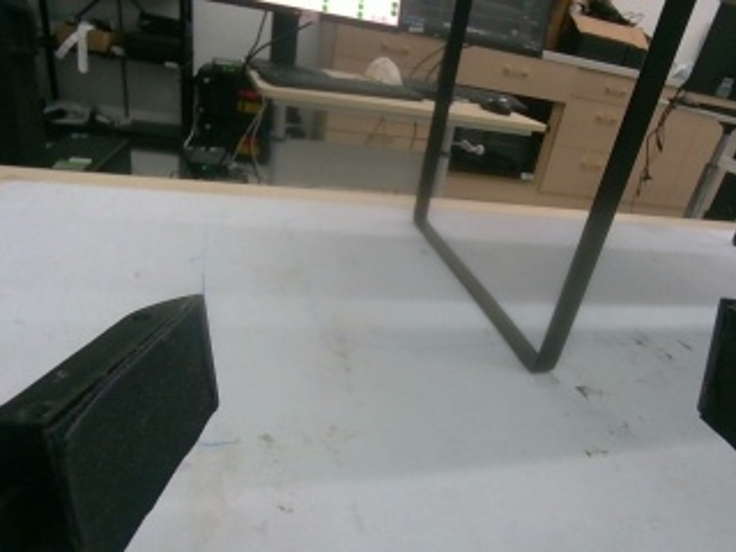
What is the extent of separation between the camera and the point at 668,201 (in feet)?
6.562

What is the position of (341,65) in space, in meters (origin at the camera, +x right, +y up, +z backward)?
(-0.078, 0.655, -1.561)

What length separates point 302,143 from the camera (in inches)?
65.06

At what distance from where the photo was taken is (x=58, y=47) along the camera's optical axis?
97.15 inches

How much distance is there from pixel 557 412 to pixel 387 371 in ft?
0.253

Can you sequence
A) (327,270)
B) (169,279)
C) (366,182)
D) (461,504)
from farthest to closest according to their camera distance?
(366,182) > (327,270) > (169,279) > (461,504)

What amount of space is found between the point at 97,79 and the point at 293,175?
1625 mm

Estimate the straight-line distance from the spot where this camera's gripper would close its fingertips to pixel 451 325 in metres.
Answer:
0.160

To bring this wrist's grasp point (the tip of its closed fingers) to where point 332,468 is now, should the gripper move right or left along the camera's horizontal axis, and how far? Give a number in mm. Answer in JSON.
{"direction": "left", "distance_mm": 30}

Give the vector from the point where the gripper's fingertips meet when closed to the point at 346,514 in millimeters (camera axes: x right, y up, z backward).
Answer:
(-25, -67, -45)

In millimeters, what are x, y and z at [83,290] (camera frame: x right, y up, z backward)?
(-136, -7, -250)

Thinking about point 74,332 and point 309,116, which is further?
point 309,116

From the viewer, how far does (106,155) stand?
144.6cm

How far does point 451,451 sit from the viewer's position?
18.6cm

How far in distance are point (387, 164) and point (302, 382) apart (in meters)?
1.543

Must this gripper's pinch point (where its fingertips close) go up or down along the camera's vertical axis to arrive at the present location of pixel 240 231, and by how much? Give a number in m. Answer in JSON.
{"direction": "up", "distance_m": 0.037}

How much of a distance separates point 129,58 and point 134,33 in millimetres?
126

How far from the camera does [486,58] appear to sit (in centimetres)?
154.0

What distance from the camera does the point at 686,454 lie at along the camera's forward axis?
0.657 ft

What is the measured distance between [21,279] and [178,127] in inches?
105.82

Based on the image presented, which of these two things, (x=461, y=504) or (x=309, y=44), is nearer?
(x=461, y=504)

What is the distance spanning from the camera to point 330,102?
3.829 ft

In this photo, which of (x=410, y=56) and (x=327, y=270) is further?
(x=410, y=56)

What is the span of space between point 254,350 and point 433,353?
84 mm

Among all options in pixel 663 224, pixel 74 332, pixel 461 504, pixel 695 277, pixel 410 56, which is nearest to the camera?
pixel 461 504

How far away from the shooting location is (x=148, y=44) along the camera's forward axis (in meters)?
2.465

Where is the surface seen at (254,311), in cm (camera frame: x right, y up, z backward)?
(-5.6, -1.8, -25.3)
